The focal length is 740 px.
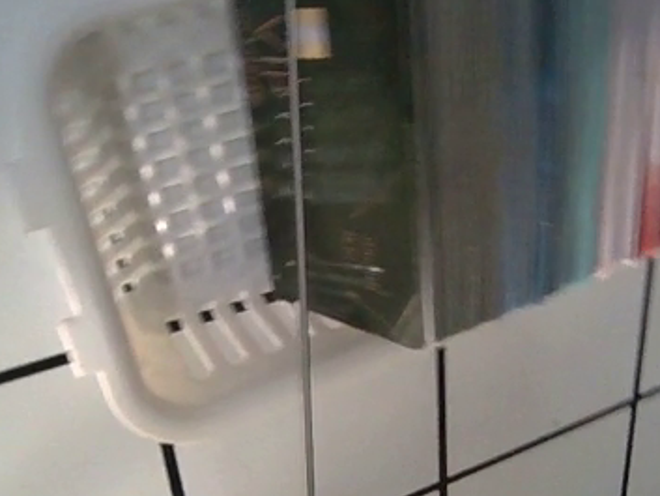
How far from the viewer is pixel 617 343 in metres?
0.30

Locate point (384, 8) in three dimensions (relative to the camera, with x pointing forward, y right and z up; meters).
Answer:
(0.152, 0.011, 0.048)

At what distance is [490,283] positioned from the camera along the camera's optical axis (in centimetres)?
18.1

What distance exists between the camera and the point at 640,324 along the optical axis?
12.01 inches

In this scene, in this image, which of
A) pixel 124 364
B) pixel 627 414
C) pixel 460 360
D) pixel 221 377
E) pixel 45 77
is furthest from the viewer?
pixel 627 414

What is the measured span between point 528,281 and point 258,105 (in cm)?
8.2

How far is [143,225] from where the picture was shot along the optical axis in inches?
7.57

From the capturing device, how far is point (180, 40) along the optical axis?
182 mm

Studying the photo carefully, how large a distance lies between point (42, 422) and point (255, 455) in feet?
0.23

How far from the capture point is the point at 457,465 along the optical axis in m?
0.28

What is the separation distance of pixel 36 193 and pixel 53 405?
0.268 ft

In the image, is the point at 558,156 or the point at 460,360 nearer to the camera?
the point at 558,156

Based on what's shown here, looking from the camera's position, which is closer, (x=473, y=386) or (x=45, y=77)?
(x=45, y=77)

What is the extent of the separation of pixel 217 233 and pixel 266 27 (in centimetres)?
5.6

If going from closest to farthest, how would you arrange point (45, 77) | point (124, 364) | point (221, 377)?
point (45, 77) < point (124, 364) < point (221, 377)

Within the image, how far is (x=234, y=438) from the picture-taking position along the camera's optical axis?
231 mm

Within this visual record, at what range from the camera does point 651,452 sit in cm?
34.1

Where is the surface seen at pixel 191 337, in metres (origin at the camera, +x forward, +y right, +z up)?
(0.203, -0.038, -0.025)

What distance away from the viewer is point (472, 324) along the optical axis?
0.602ft

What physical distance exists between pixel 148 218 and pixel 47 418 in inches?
2.51

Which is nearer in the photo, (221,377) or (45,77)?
(45,77)

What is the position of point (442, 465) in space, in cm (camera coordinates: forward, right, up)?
(27.8, 4.3, -8.2)

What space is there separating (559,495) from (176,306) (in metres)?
0.20
